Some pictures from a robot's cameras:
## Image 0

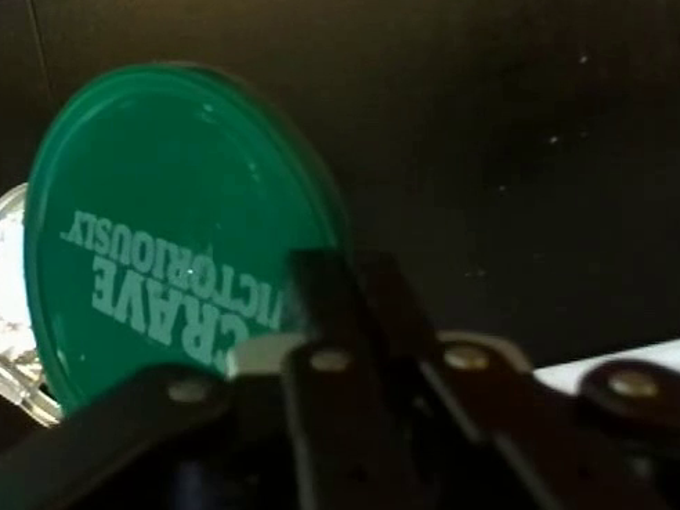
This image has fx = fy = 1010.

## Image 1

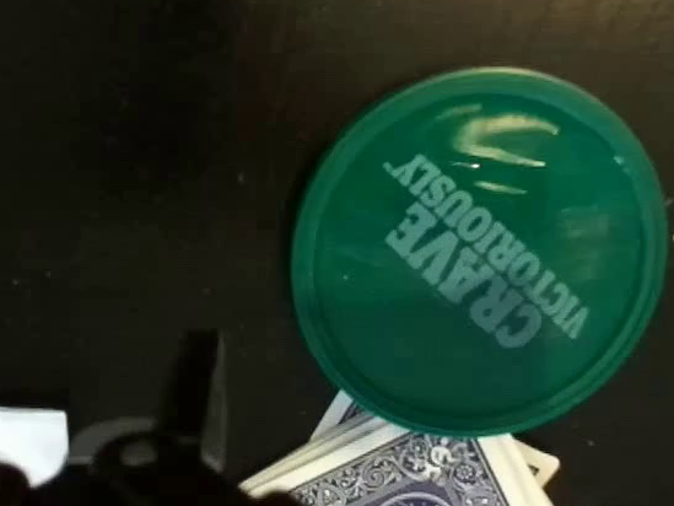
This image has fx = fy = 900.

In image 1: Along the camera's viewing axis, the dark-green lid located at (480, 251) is eight inches out.
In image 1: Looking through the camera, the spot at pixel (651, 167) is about eight inches away.
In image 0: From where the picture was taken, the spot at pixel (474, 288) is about thirteen inches away.
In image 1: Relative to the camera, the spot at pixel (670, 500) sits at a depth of ten inches.
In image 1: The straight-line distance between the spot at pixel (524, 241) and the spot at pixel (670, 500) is four inches.
